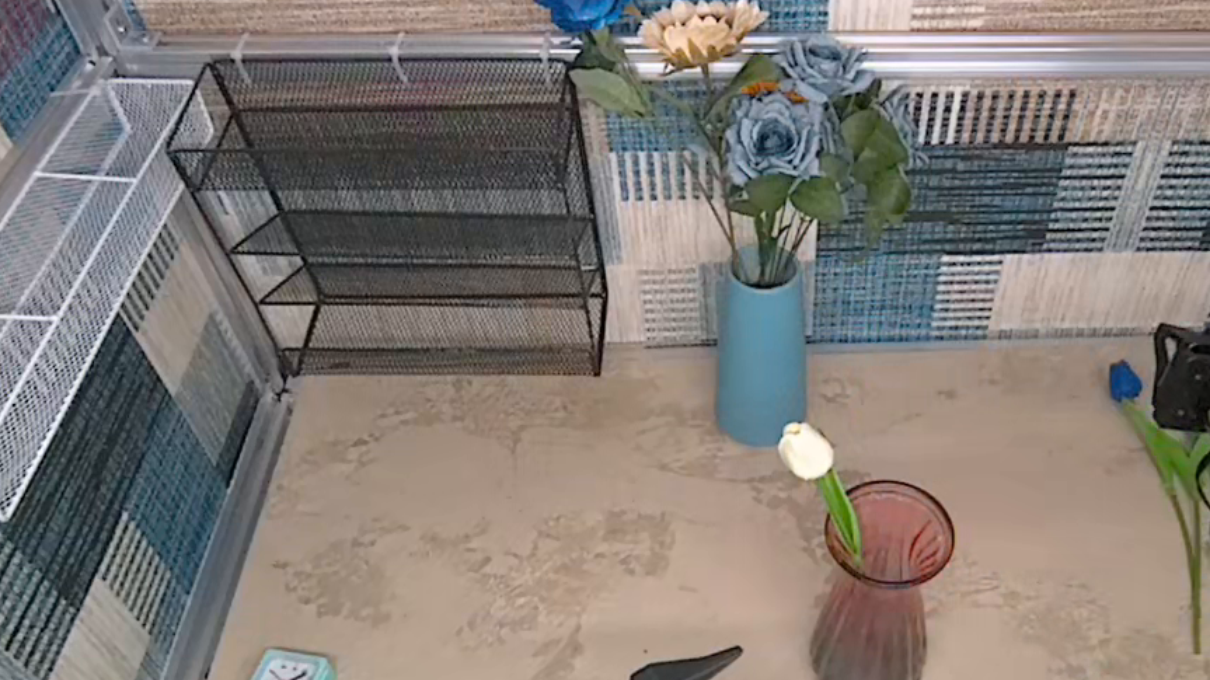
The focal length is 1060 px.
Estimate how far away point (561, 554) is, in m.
1.064
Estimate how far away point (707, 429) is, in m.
1.167
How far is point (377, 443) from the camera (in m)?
1.156
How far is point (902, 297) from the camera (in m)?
1.244
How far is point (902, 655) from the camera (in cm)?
100.1
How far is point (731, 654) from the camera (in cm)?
76.5
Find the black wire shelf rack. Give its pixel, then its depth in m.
(386, 218), 1.129 m
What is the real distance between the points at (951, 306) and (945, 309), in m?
0.008
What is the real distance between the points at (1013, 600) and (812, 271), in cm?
43.2
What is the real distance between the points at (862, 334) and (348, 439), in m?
0.599
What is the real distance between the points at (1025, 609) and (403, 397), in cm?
71.7
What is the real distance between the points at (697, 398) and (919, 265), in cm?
29.4
